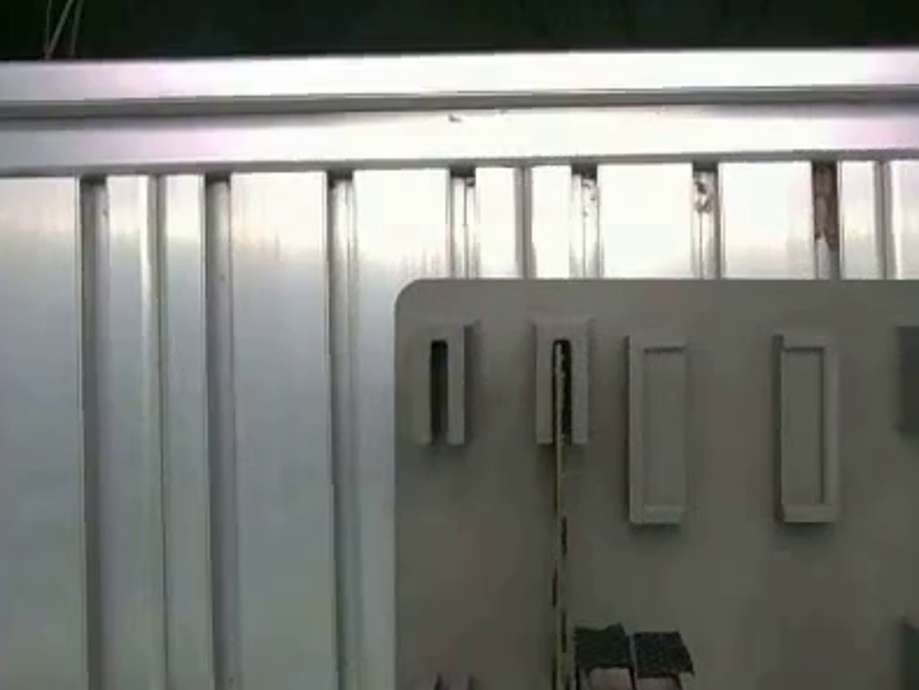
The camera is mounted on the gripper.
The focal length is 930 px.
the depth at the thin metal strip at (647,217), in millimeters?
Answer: Its depth is about 303 mm.
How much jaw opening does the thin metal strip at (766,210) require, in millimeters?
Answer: Around 31 mm across.
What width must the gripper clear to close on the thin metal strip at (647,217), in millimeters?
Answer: It's about 31 mm across.
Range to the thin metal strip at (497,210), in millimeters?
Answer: Close to 302 mm.
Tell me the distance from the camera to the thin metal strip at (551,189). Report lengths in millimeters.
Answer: I'd say 303 mm.
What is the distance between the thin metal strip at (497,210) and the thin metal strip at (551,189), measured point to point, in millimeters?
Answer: It's about 19 mm.
